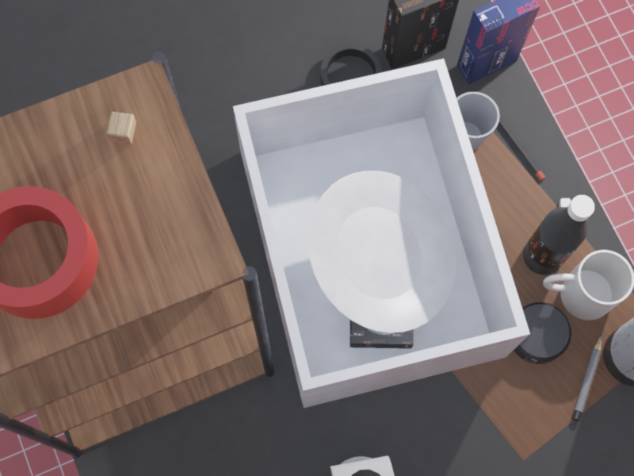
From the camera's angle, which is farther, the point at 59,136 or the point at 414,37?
the point at 414,37

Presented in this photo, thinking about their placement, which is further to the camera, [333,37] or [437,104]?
[333,37]

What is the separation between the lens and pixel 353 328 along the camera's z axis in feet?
4.833

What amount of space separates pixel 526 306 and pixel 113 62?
735 millimetres

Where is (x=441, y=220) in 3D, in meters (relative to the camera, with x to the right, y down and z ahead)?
(0.178, -0.025, 1.476)

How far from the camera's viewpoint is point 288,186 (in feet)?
5.129

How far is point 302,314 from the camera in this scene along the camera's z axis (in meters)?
1.507

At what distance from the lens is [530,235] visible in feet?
5.079

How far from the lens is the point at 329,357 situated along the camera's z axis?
1489 mm

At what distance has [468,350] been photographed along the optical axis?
133.4cm

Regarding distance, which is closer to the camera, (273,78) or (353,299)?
(353,299)

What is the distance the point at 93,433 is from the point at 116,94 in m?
0.618

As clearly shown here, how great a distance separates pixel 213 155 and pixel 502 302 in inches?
19.64

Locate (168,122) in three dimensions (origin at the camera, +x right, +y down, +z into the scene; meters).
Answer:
(-0.143, -0.111, 0.996)

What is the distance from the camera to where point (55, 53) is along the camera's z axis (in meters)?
1.626

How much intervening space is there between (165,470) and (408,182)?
527 mm

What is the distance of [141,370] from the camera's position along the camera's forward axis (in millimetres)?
1293
